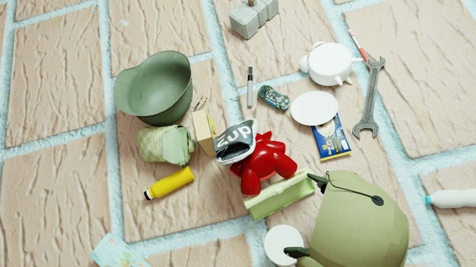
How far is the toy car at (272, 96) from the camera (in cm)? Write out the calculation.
Edges: (259, 88), (288, 106)
True size ≈ 10.3 cm
Size in the image = √((288 − 259)² + (106 − 88)²) = 34 px
Focal length ≈ 340 px
Distance from the camera = focal length × true size / size in the image = 340 × 10.3 / 34 = 103.0 cm
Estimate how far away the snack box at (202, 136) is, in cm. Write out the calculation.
Edges: (199, 110), (211, 156)
True size ≈ 13.7 cm
Size in the image = √((211 − 199)² + (156 − 110)²) = 48 px
Distance from the camera = focal length × true size / size in the image = 340 × 13.7 / 48 = 97.0 cm
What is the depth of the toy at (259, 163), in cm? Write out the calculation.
Edges: (233, 173), (285, 145)
True size ≈ 15.9 cm
Size in the image = √((285 − 233)² + (173 − 145)²) = 59 px
Distance from the camera = focal length × true size / size in the image = 340 × 15.9 / 59 = 91.6 cm
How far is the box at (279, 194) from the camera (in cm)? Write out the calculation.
Edges: (244, 205), (311, 171)
True size ≈ 19.1 cm
Size in the image = √((311 − 244)² + (205 − 171)²) = 75 px
Distance from the camera = focal length × true size / size in the image = 340 × 19.1 / 75 = 86.6 cm
